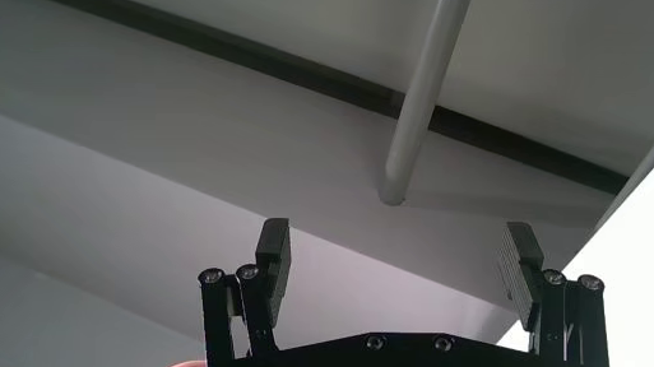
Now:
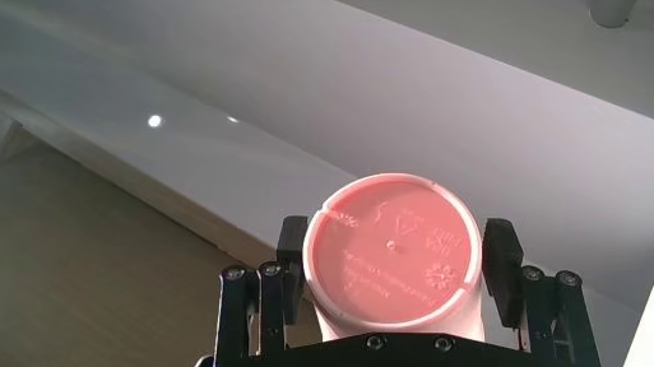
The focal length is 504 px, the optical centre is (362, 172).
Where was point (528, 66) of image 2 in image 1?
[330, 237]
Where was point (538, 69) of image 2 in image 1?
[338, 239]
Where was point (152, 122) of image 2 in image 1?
out of view
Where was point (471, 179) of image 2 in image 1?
[293, 332]
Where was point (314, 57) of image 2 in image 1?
[143, 226]
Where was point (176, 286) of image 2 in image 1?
out of view
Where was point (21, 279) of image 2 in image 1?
out of view
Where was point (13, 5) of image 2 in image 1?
out of view
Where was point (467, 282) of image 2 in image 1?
out of view
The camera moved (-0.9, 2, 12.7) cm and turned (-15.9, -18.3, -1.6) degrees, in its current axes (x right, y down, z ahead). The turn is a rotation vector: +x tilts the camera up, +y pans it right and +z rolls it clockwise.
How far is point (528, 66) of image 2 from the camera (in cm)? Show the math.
Match in image 1: (330, 237)
Lens distortion: small
Corrected for the turn = (330, 237) rotated by (15.9, 18.3, 1.6) degrees = (495, 96)
Disparity in x = 495 - 528 = -33 px
Pixels from centre = 495 - 362 = 133 px
Depth = (focal length * move right - pixels from centre * move ahead) / disparity = (504 * (-0.9) - 133 * 12.7) / (-33) = (-453.6 - 1689.1) / (-33) = -2142.7 / (-33) = 64.9 cm
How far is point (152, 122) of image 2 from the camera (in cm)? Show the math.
Match in image 1: out of view, so can't triangulate
Estimated depth ~ 133.9 cm
